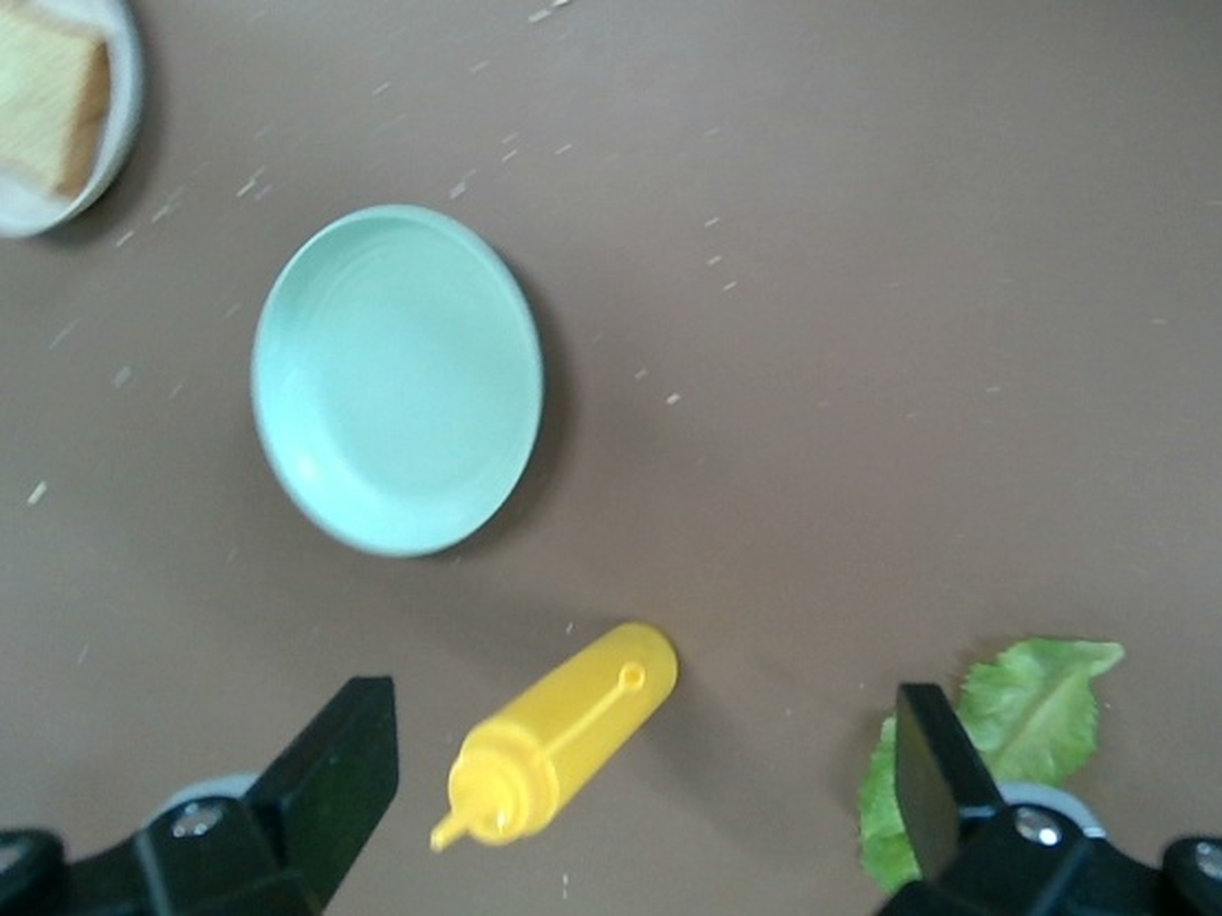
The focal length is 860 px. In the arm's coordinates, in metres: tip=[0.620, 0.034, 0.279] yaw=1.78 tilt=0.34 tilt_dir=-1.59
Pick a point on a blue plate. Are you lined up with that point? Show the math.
Blue plate: pixel (399, 360)
Where the gripper would land: (866, 487)
Error right in the image ≈ -0.274 m
Error up in the image ≈ 0.067 m
Image right, in the arm's axes = (cos(yaw), sin(yaw)) = (cos(1.78), sin(1.78)) = (-0.208, 0.978)
Image up, in the arm's axes = (-sin(yaw), cos(yaw)) = (-0.978, -0.208)
Move = error right * image right + error up * image up = -0.274 * (-0.208, 0.978) + 0.067 * (-0.978, -0.208) = (-0.009, -0.282) m
Goal = tip + move = (0.620, 0.034) + (-0.009, -0.282) = (0.611, -0.248) m
Length of the move = sqrt((-0.009)^2 + (-0.282)^2) = 0.282 m
Lined up (within 0.02 m)? 0.282 >= 0.02, so no
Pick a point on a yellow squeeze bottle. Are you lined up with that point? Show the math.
Yellow squeeze bottle: pixel (531, 756)
Where the gripper would land: (866, 487)
Error right in the image ≈ -0.113 m
Error up in the image ≈ -0.091 m
Image right, in the arm's axes = (cos(yaw), sin(yaw)) = (cos(1.78), sin(1.78)) = (-0.208, 0.978)
Image up, in the arm's axes = (-sin(yaw), cos(yaw)) = (-0.978, -0.208)
Move = error right * image right + error up * image up = -0.113 * (-0.208, 0.978) + (-0.091) * (-0.978, -0.208) = (0.113, -0.092) m
Goal = tip + move = (0.620, 0.034) + (0.113, -0.092) = (0.733, -0.058) m
Length of the move = sqrt(0.113^2 + (-0.092)^2) = 0.146 m
Lined up (within 0.02 m)? 0.146 >= 0.02, so no
